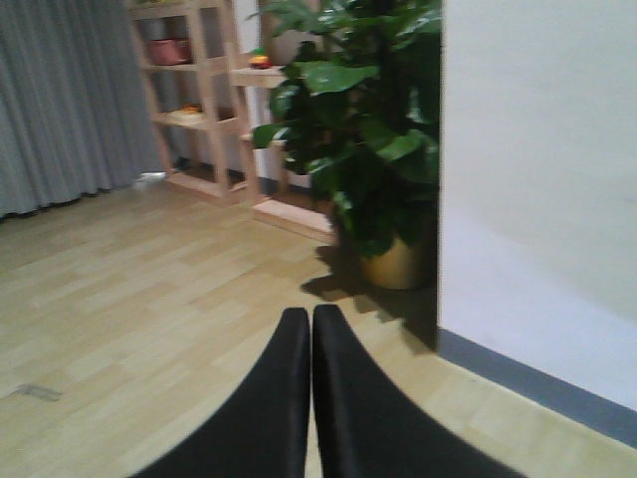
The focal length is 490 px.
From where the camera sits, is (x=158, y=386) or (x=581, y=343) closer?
(x=581, y=343)

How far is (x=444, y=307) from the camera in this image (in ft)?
4.877

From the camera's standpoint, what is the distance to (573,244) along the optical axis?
3.726ft

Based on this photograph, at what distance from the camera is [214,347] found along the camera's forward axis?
1685 millimetres

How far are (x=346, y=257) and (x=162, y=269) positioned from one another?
2.745 ft

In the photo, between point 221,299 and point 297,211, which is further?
point 297,211

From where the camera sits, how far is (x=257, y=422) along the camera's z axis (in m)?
0.072

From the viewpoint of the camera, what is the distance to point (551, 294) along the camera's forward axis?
1217 mm

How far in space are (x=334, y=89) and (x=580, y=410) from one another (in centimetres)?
106.0

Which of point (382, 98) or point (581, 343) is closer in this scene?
point (581, 343)

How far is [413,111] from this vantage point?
4.902ft

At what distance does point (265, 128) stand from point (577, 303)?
3.653ft

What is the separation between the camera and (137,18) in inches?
119.31

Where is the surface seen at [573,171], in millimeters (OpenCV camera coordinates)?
(574, -99, 1081)

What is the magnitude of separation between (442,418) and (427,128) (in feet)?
2.701

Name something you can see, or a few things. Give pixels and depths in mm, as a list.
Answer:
- grey curtain (60, 100): 3020 mm
- leafy green plant (368, 130): 1477 mm
- tan pot (393, 263): 1851 mm

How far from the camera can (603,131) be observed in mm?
1013

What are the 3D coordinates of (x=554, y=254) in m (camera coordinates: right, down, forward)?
(0.581, 0.088, 1.178)
